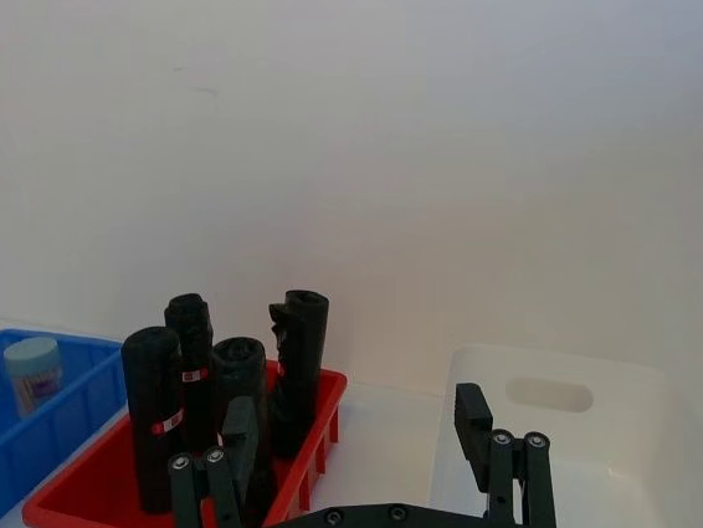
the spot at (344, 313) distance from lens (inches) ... 23.6
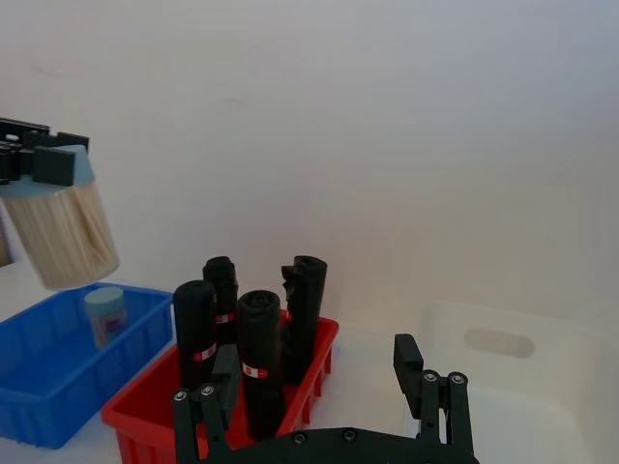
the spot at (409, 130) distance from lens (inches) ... 19.6
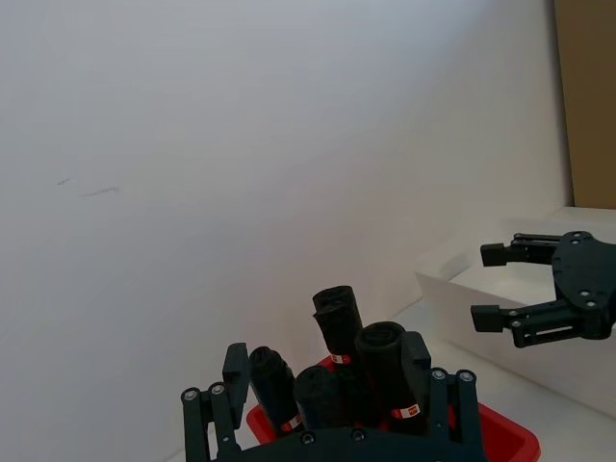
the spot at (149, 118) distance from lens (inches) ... 17.3
